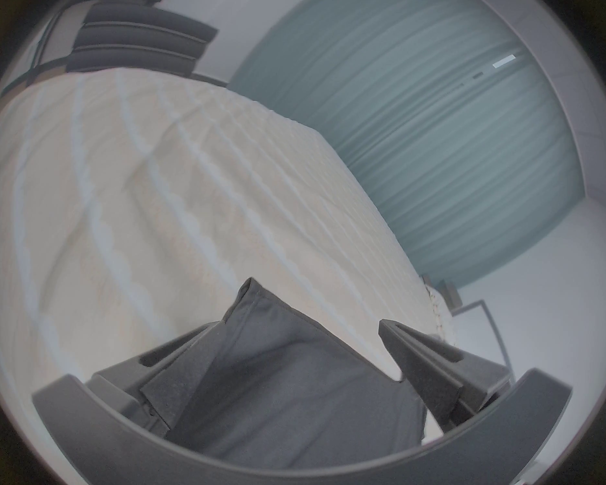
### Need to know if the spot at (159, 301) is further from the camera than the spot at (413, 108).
No.

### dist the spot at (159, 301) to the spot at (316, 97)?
64.5 inches.

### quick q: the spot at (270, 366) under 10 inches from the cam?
Yes.

